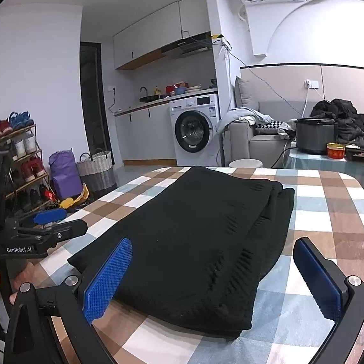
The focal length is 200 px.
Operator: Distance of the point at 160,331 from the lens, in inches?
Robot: 6.5 inches
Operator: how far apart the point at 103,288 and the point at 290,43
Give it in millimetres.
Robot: 2976 millimetres
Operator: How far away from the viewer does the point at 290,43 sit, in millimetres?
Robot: 1818 millimetres
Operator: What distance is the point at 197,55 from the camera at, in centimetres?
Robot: 247.3 centimetres
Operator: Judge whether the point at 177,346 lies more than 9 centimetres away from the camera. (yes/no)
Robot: Yes
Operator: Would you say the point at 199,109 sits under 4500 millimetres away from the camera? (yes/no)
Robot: Yes
